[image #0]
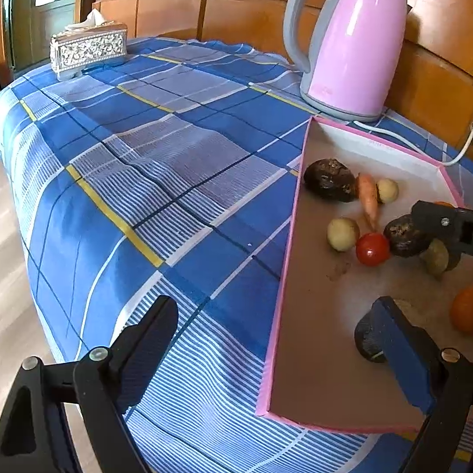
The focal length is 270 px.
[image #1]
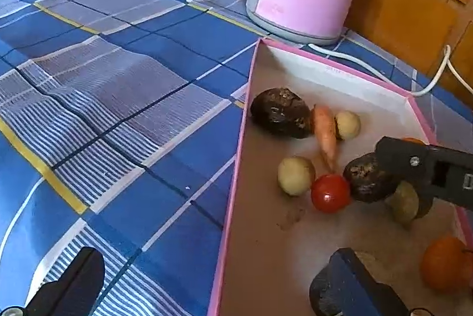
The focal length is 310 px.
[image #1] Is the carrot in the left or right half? right
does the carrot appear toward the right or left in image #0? right
